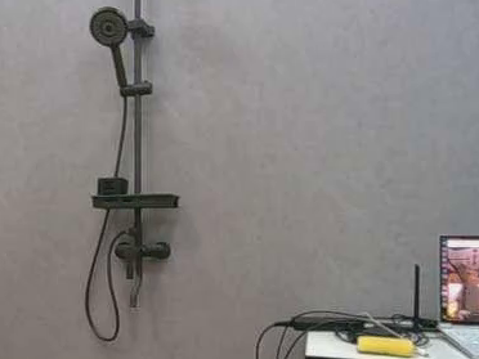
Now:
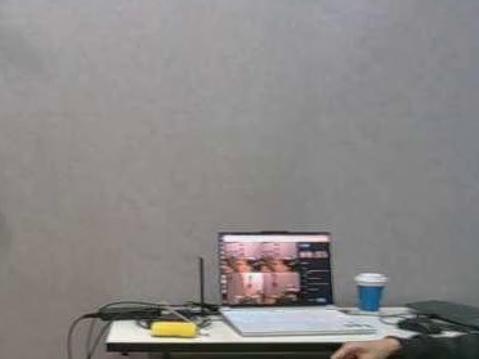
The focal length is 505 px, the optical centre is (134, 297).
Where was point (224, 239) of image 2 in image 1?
[448, 244]
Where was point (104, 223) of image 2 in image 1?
[299, 225]
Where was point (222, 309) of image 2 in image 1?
[441, 326]
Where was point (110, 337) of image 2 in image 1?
[306, 349]
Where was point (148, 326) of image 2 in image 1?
[351, 340]
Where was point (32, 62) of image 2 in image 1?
[229, 58]
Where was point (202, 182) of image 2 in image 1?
[419, 177]
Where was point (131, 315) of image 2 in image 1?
[330, 326]
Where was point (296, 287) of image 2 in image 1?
out of view
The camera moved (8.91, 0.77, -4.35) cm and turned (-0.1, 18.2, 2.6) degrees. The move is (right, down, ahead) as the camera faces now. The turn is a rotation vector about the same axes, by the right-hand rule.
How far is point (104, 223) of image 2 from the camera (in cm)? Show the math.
Same point in image 1: (299, 225)
Lens distortion: small
With the camera's turn undone = (299, 225) rotated by (0.1, -18.2, -2.6) degrees = (130, 224)
Disparity in x = 130 - 104 = 26 px
Pixels from centre = 130 - 134 = -4 px
Depth = (focal length · move right - pixels from centre · move ahead) / disparity = (505 · 8.91 - (-4) · (-4.35)) / 26 = (4499.55 - 17.4) / 26 = 4482.15 / 26 = 172.4 cm
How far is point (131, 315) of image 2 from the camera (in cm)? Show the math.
Same point in image 1: (330, 326)
Lens distortion: small
With the camera's turn undone = (330, 326) rotated by (0.1, -18.2, -2.6) degrees = (162, 318)
Disparity in x = 162 - 131 = 31 px
Pixels from centre = 162 - 134 = 28 px
Depth = (focal length · move right - pixels from centre · move ahead) / disparity = (505 · 8.91 - 28 · (-4.35)) / 31 = (4499.55 - (-121.8)) / 31 = 4621.35 / 31 = 149.1 cm
